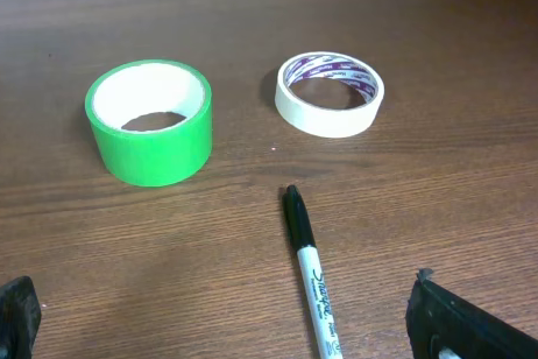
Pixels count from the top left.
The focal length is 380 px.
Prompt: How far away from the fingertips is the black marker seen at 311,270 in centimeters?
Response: 14.2 centimetres

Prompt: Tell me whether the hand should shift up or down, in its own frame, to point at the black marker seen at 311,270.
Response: down

